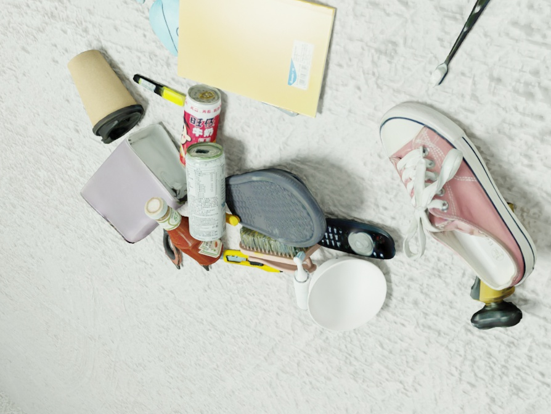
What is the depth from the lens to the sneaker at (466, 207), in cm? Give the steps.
Edge pixels: (398, 104), (510, 287)
Physical size across the view ≈ 23.4 cm
Size in the image = √((510 - 398)² + (287 - 104)²) = 215 px
Focal length ≈ 570 px
Distance from the camera = focal length · physical size / size in the image = 570 · 23.4 / 215 = 62.0 cm
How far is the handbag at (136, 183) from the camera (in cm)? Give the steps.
Edge pixels: (104, 218), (178, 145)
Physical size across the view ≈ 18.3 cm
Size in the image = √((178 - 104)² + (218 - 145)²) = 104 px
Distance from the camera = focal length · physical size / size in the image = 570 · 18.3 / 104 = 100.3 cm
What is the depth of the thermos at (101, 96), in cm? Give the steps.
Edge pixels: (71, 58), (128, 132)
Physical size across the view ≈ 15.6 cm
Size in the image = √((128 - 71)² + (132 - 58)²) = 93 px
Distance from the camera = focal length · physical size / size in the image = 570 · 15.6 / 93 = 95.6 cm
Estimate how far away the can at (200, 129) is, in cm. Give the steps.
Edge pixels: (191, 86), (184, 164)
Physical size across the view ≈ 12.0 cm
Size in the image = √((191 - 184)² + (164 - 86)²) = 78 px
Distance from the camera = focal length · physical size / size in the image = 570 · 12.0 / 78 = 87.7 cm
